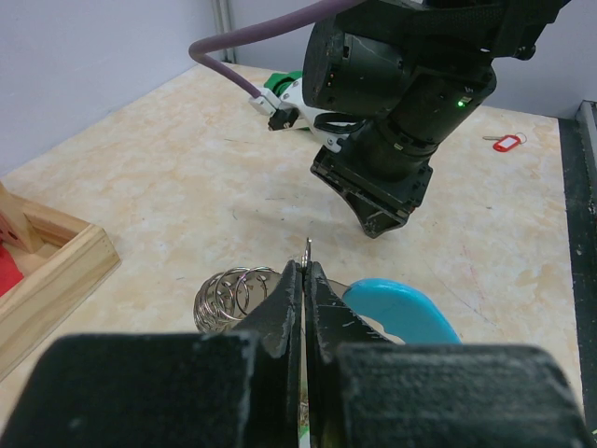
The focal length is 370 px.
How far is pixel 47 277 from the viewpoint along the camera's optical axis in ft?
1.009

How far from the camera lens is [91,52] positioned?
574 millimetres

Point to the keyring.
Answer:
[506, 144]

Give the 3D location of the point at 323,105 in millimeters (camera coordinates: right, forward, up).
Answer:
(12, 226, 74)

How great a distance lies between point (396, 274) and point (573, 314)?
162 mm

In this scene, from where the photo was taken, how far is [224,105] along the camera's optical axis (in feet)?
2.118

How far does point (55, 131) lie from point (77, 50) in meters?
0.128

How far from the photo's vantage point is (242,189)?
1.546ft

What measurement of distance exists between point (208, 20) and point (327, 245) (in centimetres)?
65.2

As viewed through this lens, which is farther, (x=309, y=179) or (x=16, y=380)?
(x=309, y=179)

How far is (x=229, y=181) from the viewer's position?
1.592ft

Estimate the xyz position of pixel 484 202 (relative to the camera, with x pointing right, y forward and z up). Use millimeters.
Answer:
(223, 446, 28)

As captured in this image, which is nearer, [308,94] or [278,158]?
[308,94]

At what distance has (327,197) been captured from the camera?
0.457 metres

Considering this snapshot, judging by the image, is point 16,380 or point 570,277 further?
point 570,277

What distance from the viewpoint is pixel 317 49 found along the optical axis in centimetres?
21.9

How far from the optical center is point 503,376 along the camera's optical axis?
3.1cm
